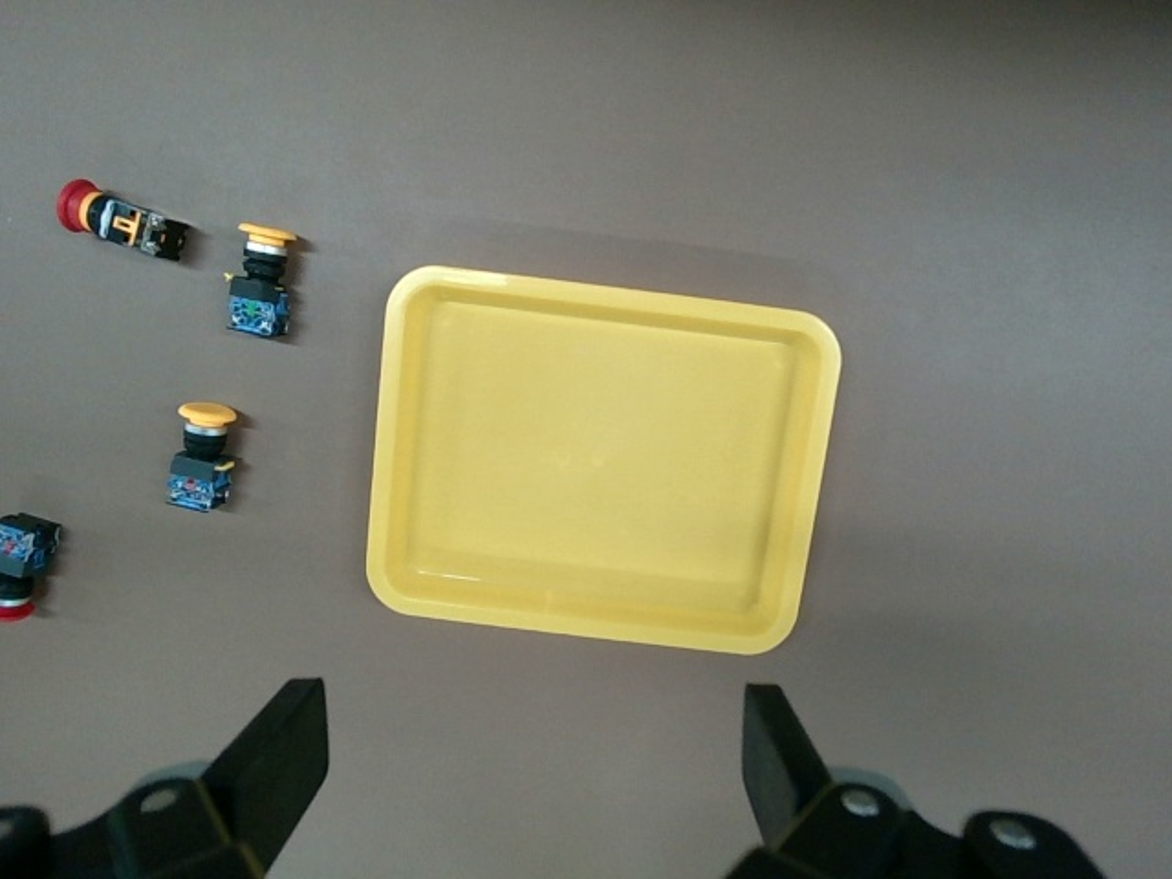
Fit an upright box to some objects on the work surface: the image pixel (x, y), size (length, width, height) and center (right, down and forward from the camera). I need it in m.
1. yellow plastic tray: [588, 460], [0.332, 0.264, 0.026], [0.009, 0.020, 0.541] m

